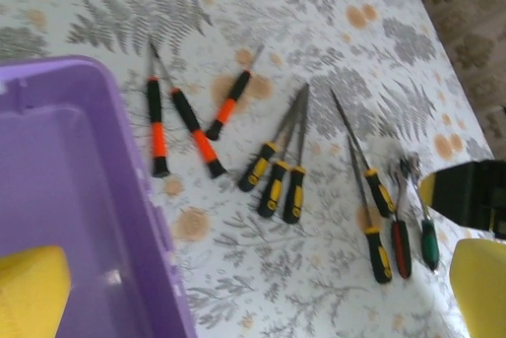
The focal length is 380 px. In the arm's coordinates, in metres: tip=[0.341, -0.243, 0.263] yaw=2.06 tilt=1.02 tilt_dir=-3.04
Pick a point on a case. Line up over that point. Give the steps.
Case: pixel (52, 170)
Going straight down, the gripper lands at: (90, 295)
Error right in the picture ≈ -0.042 m
Error up in the picture ≈ 0.088 m
Picture right, in the arm's axes = (cos(yaw), sin(yaw)) = (cos(2.06), sin(2.06)) = (-0.470, 0.883)
Picture up, in the arm's axes = (-sin(yaw), cos(yaw)) = (-0.883, -0.470)
Move = error right × picture right + error up × picture up = -0.042 × (-0.470, 0.883) + 0.088 × (-0.883, -0.470) = (-0.058, -0.078) m
Goal = tip + move = (0.341, -0.243) + (-0.058, -0.078) = (0.283, -0.321) m
Distance to move = √((-0.058)² + (-0.078)²) = 0.097 m
Lined up to begin with (within 0.02 m)? 0.097 ≥ 0.02, so no
